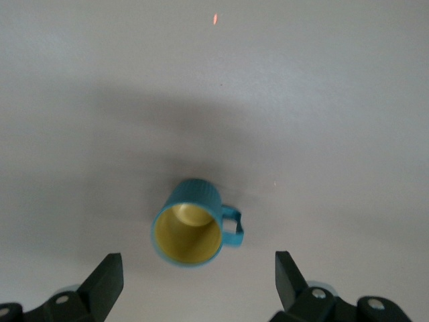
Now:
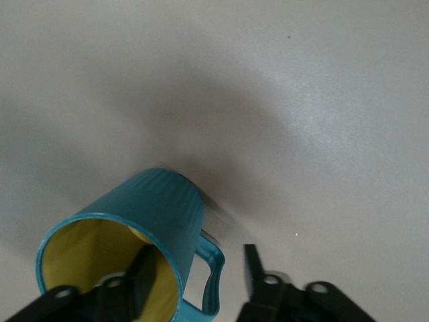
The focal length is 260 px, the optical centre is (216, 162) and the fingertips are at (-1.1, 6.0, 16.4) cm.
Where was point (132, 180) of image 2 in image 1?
[176, 191]
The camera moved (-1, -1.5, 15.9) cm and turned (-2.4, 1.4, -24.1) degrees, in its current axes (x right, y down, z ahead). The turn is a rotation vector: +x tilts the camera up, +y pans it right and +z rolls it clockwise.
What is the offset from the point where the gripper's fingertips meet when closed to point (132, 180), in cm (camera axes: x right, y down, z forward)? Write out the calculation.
Match in image 1: (176, 191)
Lens distortion: small
With the camera's turn undone = (176, 191) rotated by (2.4, -1.4, 24.1) degrees = (164, 160)
Parallax in x = 164 - 132 = 32 px
Pixels from centre = 164 - 216 = -52 px
Depth = (focal length * move right - pixels from centre * move ahead) / parallax = (260 * (-1) - (-52) * 15.9) / 32 = (-260 - (-826.8)) / 32 = 566.8 / 32 = 17.7 cm
Right of the camera = (x - centre x) * depth / focal length = (132 - 216) * 17.7 / 260 = -5.7 cm
Down from the camera = (y - centre y) * depth / focal length = (180 - 162) * 17.7 / 260 = 1.2 cm
Offset = (right, down, depth) - fingertips = (-5.7, 1.2, 17.7) - (-1.1, 6.0, 16.4) = (-4.6, -4.8, 1.3) cm
Would the fingertips close on that exact spot? no
